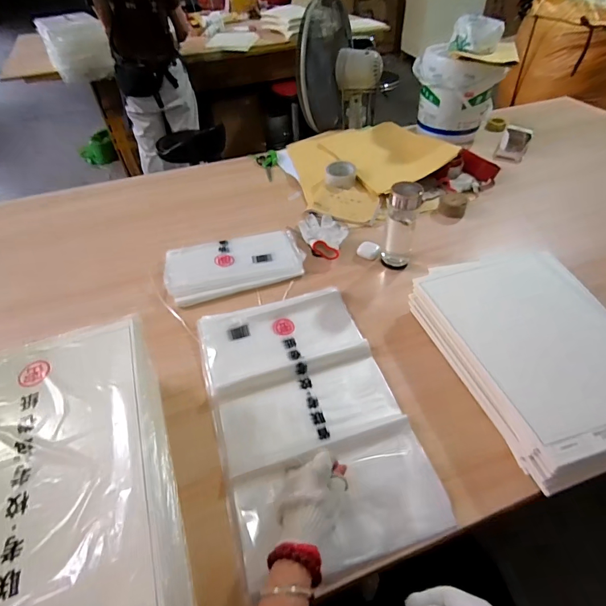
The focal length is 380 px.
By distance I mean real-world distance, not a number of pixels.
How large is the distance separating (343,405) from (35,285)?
836 mm

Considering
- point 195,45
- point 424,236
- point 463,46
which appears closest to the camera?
point 424,236

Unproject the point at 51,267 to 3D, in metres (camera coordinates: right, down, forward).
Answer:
(-0.679, -0.096, 1.021)

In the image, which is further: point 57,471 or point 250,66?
point 250,66

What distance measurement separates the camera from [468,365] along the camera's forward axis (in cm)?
62.5

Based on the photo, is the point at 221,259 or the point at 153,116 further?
the point at 153,116

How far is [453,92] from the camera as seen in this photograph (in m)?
1.152

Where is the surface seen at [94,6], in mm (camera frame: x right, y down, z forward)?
(-949, -1347, 1720)

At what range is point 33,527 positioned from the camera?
1.191 ft

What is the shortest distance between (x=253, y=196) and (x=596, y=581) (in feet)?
5.229

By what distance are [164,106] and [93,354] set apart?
2009 mm

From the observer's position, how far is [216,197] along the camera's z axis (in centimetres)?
122.7

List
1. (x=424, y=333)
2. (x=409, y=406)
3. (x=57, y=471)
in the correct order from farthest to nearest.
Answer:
(x=424, y=333), (x=409, y=406), (x=57, y=471)

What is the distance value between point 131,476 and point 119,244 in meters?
0.897

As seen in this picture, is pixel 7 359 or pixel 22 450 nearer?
pixel 22 450

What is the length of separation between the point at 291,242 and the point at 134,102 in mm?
1665

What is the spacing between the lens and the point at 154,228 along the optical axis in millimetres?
1177

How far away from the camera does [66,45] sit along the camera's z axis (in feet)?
6.201

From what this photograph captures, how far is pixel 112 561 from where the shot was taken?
1.104 ft

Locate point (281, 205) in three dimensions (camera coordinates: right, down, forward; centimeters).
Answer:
(-6.5, -28.8, 112.4)

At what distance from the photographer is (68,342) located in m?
0.520

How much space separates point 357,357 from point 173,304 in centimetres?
40.5

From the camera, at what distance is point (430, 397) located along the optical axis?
2.104ft
